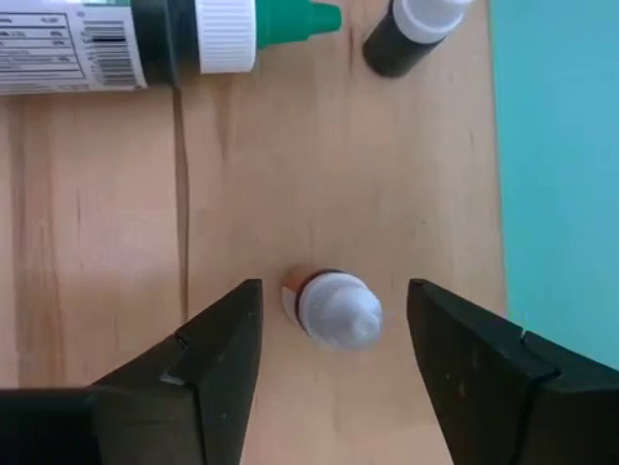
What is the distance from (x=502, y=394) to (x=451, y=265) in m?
0.07

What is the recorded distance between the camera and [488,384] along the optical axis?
74 millimetres

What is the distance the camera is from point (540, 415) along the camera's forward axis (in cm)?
6.1

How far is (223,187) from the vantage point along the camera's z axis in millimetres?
127

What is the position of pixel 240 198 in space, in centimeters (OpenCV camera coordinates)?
(-2.1, -1.0, 12.8)

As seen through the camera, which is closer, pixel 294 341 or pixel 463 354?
pixel 463 354

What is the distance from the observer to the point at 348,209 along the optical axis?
0.442 feet

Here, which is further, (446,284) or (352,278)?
(446,284)

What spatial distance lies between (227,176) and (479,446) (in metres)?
0.09

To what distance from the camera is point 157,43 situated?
96mm

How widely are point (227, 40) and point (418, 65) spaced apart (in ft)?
0.23

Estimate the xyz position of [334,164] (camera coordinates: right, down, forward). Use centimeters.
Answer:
(0.8, -2.2, 13.4)

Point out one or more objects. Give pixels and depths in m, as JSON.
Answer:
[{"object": "small white-capped dropper bottle", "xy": [330, 308], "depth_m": 0.103}, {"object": "green tray", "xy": [610, 181], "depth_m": 0.156}]

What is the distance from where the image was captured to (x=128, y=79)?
0.332 ft

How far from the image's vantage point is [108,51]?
9.4 cm

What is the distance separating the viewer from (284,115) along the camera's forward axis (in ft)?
0.43

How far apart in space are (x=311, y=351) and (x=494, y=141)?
9.5cm
